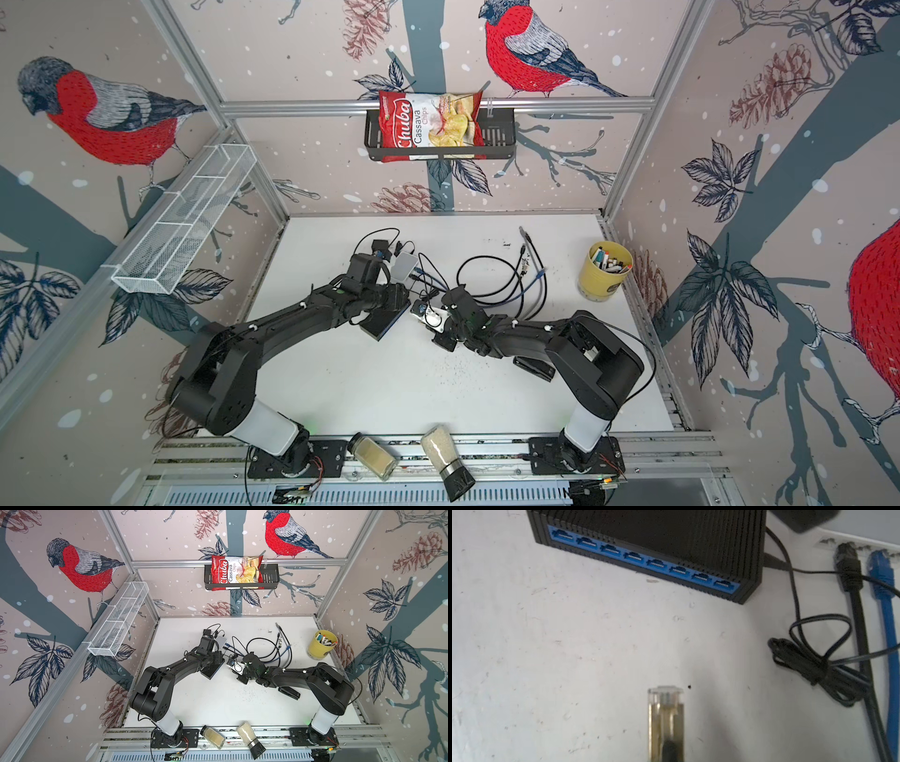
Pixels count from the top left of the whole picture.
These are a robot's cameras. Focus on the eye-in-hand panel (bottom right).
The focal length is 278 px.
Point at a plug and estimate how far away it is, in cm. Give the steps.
Position in the image: (666, 720)
Opposite edges: (649, 725), (684, 725)
Size in pixels = 684 - 649 = 35 px
Physical size: about 1.2 cm
Depth = focal length * physical size / size in pixels = 278 * 1.2 / 35 = 9.5 cm
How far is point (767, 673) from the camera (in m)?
0.174
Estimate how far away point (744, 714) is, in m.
0.162
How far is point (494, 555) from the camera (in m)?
0.168
